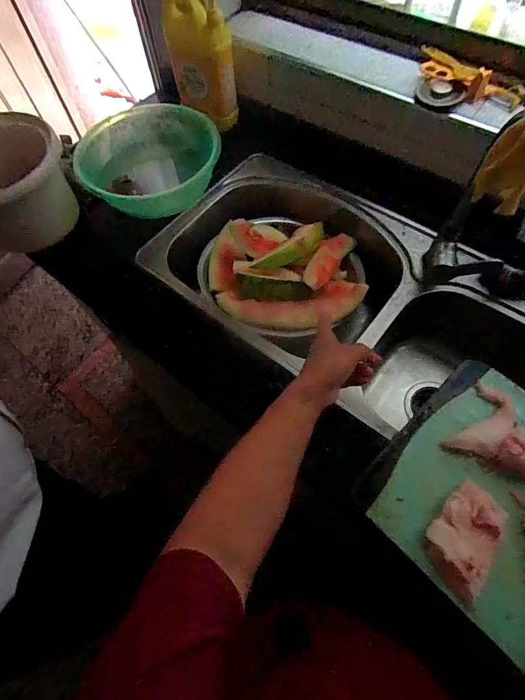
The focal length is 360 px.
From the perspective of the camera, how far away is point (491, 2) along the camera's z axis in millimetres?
670

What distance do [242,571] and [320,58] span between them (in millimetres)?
894

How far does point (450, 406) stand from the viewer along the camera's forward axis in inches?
21.39

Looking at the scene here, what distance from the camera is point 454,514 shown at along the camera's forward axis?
485 mm

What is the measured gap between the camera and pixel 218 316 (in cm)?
68.0

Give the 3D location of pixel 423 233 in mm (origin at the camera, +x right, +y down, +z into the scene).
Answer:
(330, -239, 741)

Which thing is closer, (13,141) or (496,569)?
(496,569)

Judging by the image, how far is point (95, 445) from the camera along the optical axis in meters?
1.397

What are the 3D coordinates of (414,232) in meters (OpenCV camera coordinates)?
(0.314, -0.242, 0.744)

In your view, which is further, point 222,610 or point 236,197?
point 236,197

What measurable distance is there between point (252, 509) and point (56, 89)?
6.319ft

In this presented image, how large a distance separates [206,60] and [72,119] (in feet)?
4.038

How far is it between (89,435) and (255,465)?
1.277 meters

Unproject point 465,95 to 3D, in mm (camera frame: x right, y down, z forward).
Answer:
(348, -437, 619)

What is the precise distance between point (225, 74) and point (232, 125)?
0.098m

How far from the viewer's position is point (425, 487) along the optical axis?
1.620 ft

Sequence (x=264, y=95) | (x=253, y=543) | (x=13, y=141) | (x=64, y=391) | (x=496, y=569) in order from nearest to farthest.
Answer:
(x=253, y=543), (x=496, y=569), (x=13, y=141), (x=264, y=95), (x=64, y=391)

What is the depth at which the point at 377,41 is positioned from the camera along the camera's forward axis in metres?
0.707

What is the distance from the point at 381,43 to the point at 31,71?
1.395 metres

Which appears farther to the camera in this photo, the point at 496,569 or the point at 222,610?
the point at 496,569

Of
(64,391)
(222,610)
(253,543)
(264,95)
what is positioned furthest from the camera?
(64,391)

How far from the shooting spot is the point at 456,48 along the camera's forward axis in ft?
2.249

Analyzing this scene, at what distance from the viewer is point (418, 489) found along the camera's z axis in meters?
0.492
